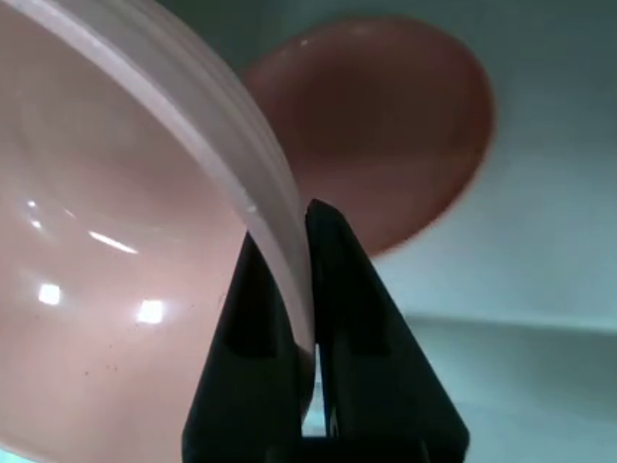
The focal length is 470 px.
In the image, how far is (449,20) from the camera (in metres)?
0.267

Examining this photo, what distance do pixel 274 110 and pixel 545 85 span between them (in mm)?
136

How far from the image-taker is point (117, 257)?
0.509ft

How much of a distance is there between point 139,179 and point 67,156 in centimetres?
2.4

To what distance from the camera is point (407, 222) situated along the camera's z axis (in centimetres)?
22.4

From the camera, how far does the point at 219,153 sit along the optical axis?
66 millimetres

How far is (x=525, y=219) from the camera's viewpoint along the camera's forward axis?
0.703 ft

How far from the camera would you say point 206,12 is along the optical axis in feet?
1.127

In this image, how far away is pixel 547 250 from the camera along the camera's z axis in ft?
0.679

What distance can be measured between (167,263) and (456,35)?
0.203 meters

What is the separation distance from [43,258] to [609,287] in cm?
21.2

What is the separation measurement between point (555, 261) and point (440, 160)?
0.064 m

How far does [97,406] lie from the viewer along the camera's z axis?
0.147 m

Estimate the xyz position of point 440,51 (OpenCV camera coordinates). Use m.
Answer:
(0.064, -0.088, 0.237)

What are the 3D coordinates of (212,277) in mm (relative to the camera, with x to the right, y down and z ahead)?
(-30, 15, 147)

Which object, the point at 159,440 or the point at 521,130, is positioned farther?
the point at 521,130

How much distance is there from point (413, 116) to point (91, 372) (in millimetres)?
182

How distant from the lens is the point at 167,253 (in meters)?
0.151

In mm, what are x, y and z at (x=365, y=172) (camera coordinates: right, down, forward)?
(28, -29, 239)

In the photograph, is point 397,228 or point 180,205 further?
point 397,228

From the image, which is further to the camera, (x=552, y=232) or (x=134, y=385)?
(x=552, y=232)
